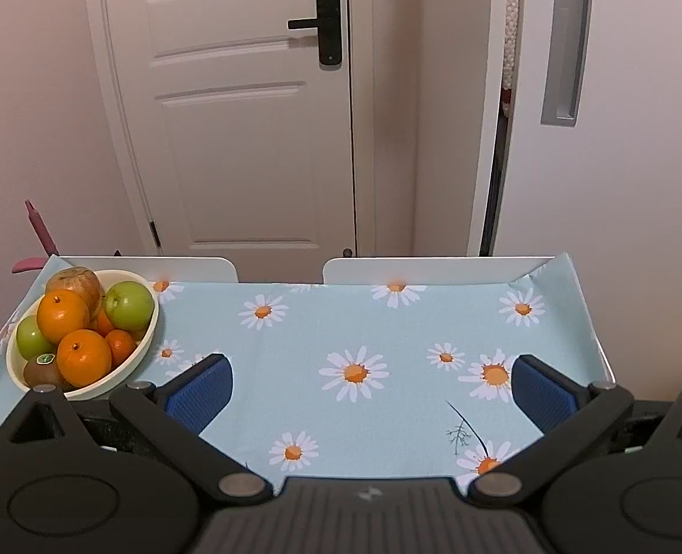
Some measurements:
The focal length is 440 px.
From the lens, the white door at <246, 100> is about 123.2 cm away.
Ranking pixel <404, 212> and the light blue daisy cloth at <363, 340> by depth, the farther comes out as pixel <404, 212>.
Measured from the camera, pixel <200, 59> is 115.3 cm away.
Of the pair pixel <350, 365> and pixel <339, 293>, the one farther out is pixel <339, 293>.
From the lens, pixel <620, 136> is about 43.6 cm away.
